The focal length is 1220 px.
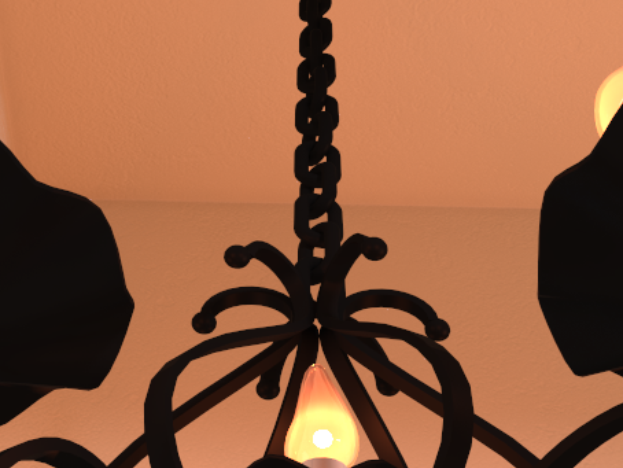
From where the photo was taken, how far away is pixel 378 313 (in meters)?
1.35

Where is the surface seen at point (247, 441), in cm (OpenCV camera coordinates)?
(-6, 20, 118)

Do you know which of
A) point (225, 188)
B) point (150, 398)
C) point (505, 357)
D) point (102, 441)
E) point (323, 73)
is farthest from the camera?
point (225, 188)

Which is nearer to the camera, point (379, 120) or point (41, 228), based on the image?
point (41, 228)

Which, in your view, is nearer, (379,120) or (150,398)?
(150,398)

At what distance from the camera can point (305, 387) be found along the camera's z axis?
62 cm

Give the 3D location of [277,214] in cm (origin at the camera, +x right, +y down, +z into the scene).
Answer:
(-4, -2, 151)

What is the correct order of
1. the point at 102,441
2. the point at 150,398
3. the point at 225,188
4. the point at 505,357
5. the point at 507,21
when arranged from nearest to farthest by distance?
the point at 150,398, the point at 102,441, the point at 505,357, the point at 507,21, the point at 225,188

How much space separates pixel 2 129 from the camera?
1423 millimetres

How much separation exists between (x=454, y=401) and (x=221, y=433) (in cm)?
73

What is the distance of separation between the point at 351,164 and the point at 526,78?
235 millimetres

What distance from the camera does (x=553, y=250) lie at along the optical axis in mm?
372

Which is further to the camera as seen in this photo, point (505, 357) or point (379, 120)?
point (379, 120)

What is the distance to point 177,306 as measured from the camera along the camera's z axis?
1.35m

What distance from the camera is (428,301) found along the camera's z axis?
137 cm

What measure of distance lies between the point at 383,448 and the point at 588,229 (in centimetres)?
30

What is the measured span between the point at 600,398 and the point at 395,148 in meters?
0.41

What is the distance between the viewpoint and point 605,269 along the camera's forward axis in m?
0.37

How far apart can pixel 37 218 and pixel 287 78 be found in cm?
106

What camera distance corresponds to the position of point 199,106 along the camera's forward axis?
4.74 ft

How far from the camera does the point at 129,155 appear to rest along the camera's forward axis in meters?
1.49

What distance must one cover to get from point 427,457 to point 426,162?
45 centimetres

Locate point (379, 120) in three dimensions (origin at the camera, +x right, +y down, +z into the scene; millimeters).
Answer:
(81, -136, 1458)
